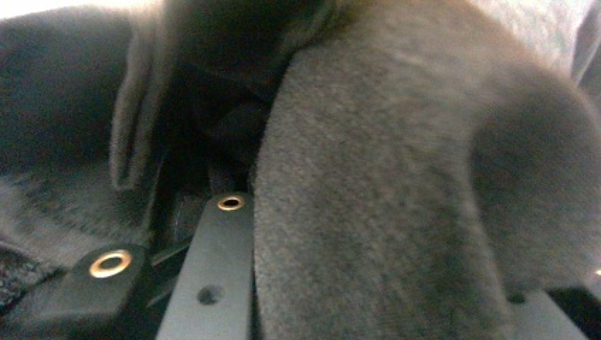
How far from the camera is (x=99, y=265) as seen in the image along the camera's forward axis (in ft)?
0.230

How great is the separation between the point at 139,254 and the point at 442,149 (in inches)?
2.84

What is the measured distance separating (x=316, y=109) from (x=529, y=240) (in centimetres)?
5.9

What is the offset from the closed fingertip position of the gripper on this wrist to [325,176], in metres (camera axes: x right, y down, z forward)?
(-0.004, -0.005, -0.039)

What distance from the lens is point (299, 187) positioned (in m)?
0.078

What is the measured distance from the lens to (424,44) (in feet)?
0.218

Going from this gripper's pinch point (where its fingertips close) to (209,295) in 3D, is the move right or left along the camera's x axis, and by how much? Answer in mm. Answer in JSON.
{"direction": "left", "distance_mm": 31}

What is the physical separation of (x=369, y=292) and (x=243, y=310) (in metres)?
0.027

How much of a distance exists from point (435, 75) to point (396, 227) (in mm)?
32

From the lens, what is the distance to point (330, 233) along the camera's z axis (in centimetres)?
7.0

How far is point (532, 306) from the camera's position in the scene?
0.066m

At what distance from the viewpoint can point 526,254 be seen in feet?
0.233

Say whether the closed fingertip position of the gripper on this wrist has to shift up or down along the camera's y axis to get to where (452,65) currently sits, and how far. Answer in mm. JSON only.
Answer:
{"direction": "up", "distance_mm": 28}

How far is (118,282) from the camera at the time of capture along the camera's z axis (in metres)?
0.066

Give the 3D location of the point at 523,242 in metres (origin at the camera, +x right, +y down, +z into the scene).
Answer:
(0.053, 0.017, 0.071)

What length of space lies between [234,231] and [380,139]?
0.047m

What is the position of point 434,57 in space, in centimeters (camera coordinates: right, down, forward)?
(2.9, -2.4, 6.4)

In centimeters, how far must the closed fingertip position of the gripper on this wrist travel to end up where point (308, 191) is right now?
3.8

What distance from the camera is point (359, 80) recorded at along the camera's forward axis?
0.235 ft

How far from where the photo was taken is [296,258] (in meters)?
0.073

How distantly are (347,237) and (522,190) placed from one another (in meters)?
0.043

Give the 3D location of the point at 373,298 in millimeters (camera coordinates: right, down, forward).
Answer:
(15, 27, 63)
